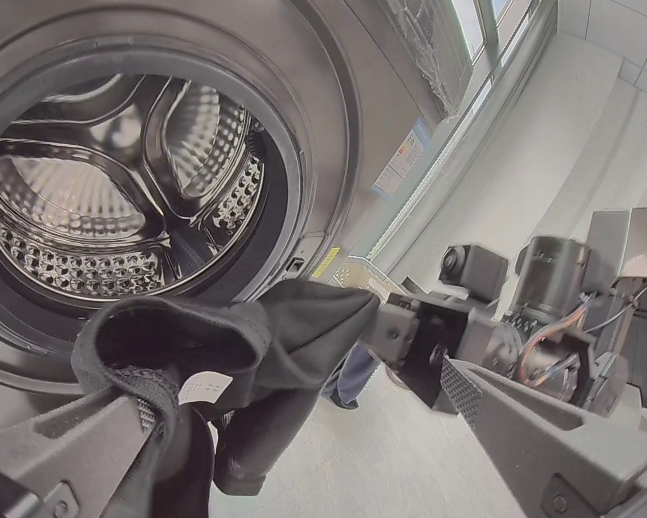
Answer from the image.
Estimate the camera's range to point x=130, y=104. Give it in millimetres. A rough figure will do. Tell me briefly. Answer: I'd estimate 329 mm.
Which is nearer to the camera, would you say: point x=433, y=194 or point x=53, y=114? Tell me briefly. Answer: The closer one is point x=53, y=114.
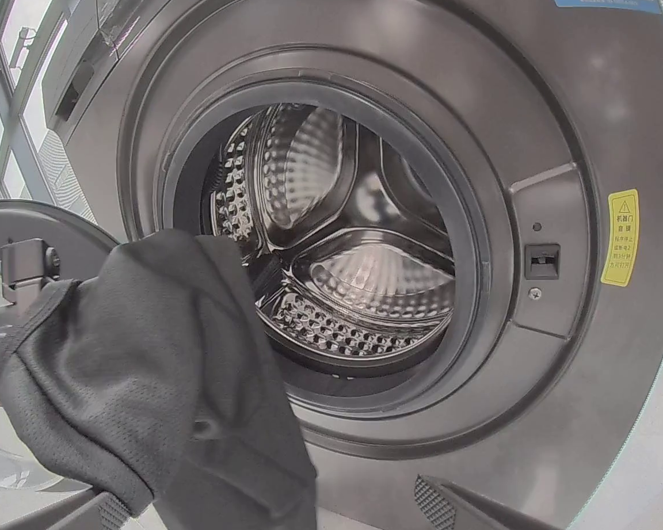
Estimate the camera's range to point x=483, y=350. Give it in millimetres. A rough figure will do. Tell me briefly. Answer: I'd estimate 212 mm.
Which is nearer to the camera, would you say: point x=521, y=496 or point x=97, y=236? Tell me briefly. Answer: The closer one is point x=521, y=496.
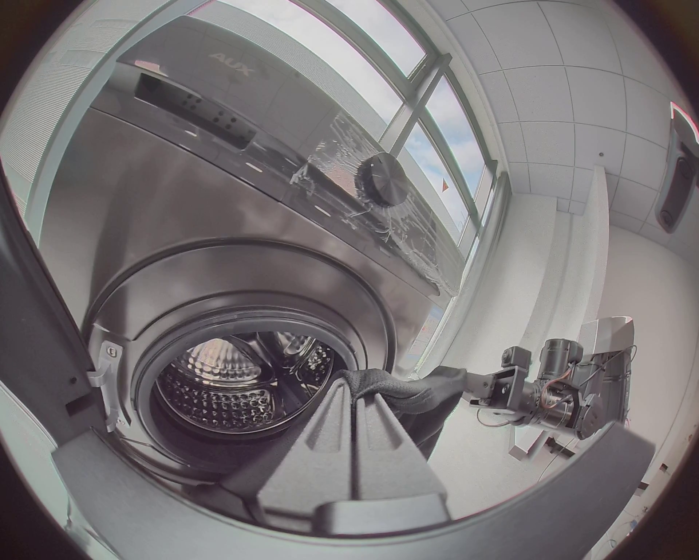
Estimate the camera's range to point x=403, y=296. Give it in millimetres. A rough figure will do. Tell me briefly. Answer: I'd estimate 273 mm.
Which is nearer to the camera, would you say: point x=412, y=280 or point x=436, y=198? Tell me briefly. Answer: The closer one is point x=412, y=280.
